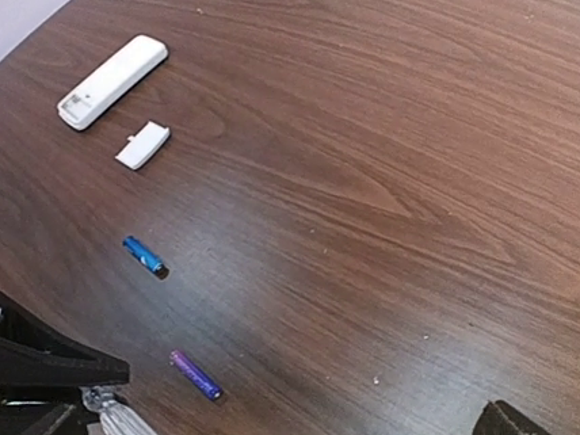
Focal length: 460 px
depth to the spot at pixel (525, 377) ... 25.3 cm
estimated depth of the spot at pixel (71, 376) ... 15.9 cm
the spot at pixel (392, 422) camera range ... 25.7 cm
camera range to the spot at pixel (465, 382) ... 26.0 cm
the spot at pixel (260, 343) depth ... 29.8 cm
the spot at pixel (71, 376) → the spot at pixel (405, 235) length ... 23.7 cm
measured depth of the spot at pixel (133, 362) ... 30.5 cm
